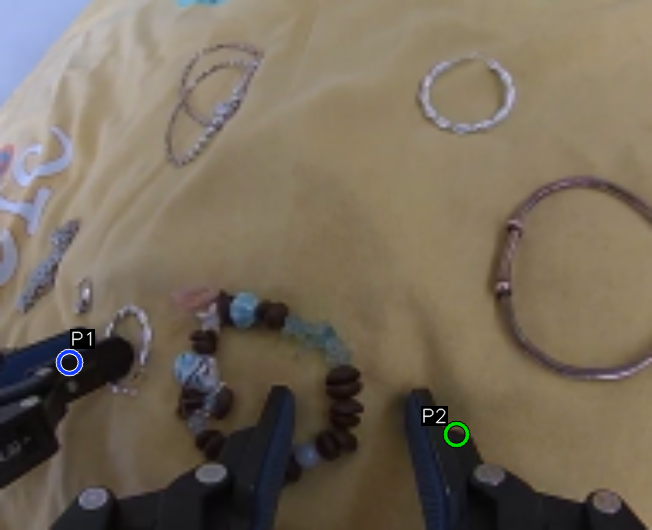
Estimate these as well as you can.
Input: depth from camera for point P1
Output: Measured from the camera, point P1 is 5.0in away.
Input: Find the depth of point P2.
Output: Measured from the camera, point P2 is 3.4in away.
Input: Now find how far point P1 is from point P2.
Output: Taking depth into account, point P2 and point P1 are 5.4in apart.
